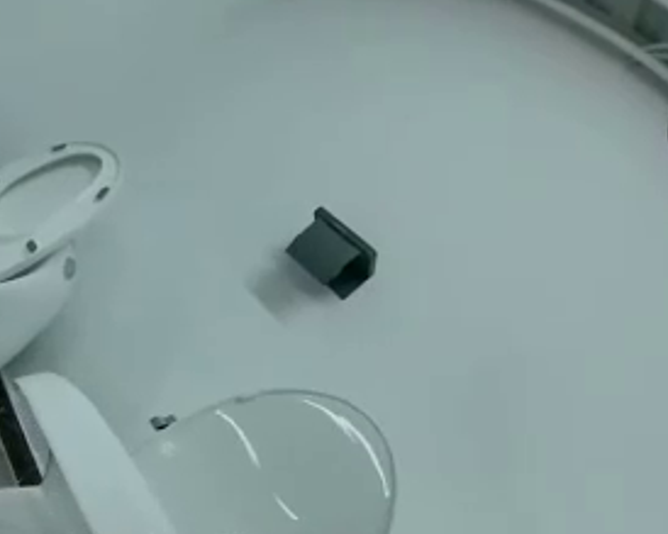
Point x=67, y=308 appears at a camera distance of 0.913 m.
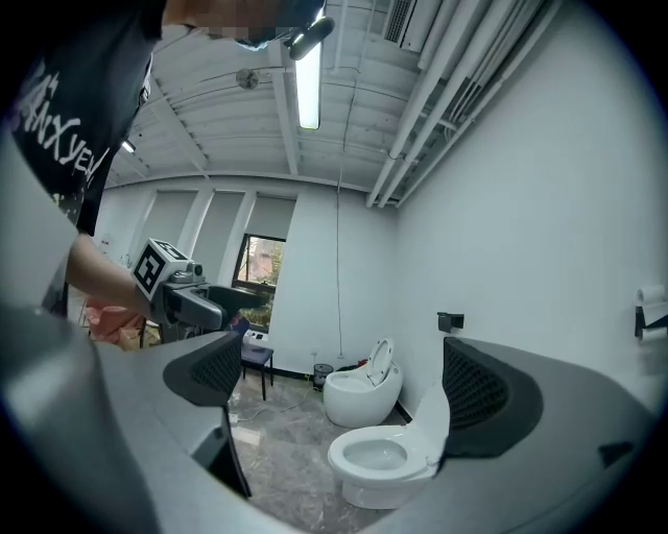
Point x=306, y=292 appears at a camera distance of 2.028 m.
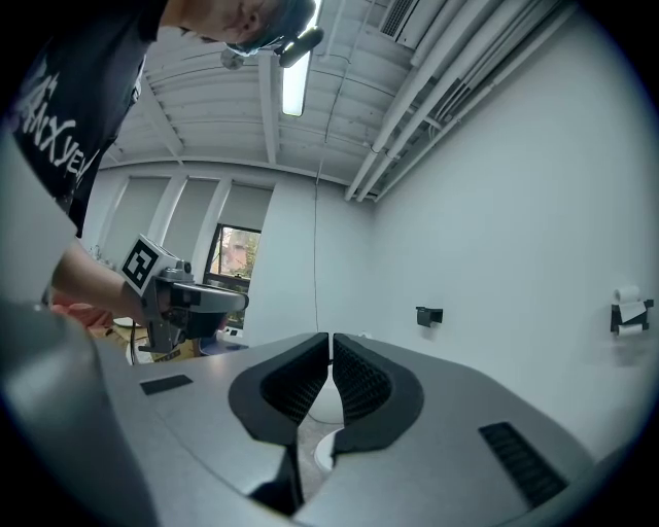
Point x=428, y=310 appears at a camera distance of 0.953 m.
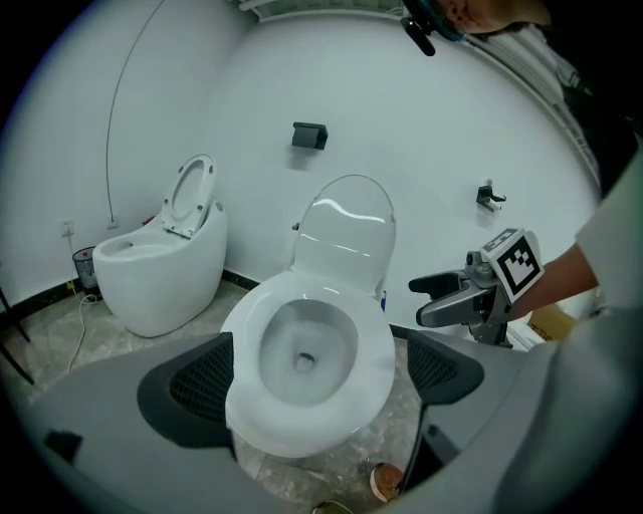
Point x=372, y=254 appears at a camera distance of 0.527 m.
